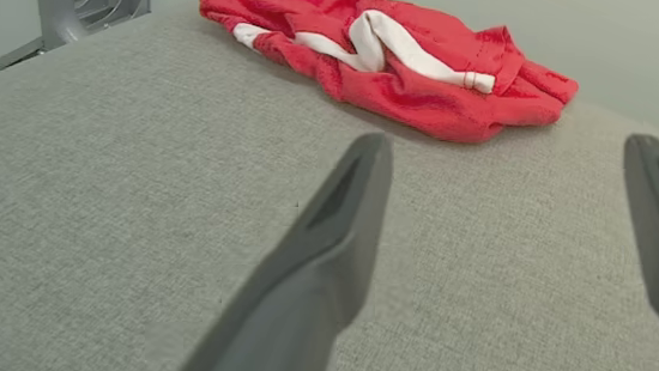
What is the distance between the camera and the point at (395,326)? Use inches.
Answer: 9.8
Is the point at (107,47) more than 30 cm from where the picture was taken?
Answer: yes
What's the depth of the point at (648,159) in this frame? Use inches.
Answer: 3.6
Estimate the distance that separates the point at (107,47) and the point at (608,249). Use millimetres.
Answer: 314
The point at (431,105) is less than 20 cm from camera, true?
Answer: no
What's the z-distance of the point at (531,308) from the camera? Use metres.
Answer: 0.261
